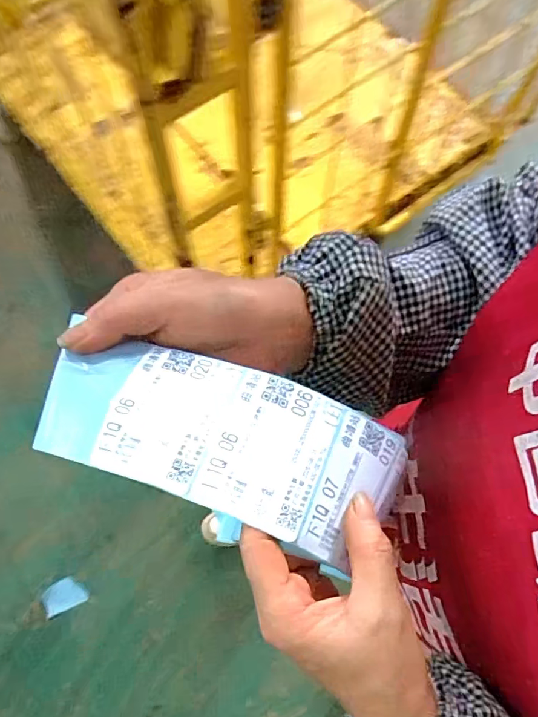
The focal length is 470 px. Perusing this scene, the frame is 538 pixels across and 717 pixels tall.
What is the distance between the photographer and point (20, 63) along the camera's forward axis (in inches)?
50.08

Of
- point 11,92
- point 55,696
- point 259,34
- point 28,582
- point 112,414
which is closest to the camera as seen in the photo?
point 112,414

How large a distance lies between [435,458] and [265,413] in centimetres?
11.7

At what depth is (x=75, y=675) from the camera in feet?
3.146

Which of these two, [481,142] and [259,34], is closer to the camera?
[259,34]

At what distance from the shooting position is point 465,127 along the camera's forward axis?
1.183 metres

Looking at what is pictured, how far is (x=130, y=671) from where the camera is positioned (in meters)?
0.958

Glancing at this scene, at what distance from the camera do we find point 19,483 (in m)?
1.195

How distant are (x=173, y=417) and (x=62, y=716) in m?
1.154

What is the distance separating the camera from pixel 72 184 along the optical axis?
51.68 inches

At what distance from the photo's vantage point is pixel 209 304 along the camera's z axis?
241 mm

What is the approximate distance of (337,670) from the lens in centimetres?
16.8

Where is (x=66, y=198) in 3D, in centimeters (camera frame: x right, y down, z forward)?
(-52.3, -37.7, 135.7)

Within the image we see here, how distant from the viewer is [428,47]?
906 mm

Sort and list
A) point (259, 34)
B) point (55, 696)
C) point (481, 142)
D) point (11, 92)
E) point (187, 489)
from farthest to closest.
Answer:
point (11, 92) > point (481, 142) > point (55, 696) > point (259, 34) > point (187, 489)

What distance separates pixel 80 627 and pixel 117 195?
3.286 ft

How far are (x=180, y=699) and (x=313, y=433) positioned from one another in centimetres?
109.5

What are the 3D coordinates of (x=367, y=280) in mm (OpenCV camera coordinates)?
(50, -34, 262)

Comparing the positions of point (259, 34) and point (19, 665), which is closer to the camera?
point (259, 34)

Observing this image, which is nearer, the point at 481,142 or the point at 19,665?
the point at 19,665

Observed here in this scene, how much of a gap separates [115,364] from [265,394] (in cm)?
7.7

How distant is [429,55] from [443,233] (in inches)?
28.71

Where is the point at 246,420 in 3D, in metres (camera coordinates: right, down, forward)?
(-0.011, 0.032, 0.216)
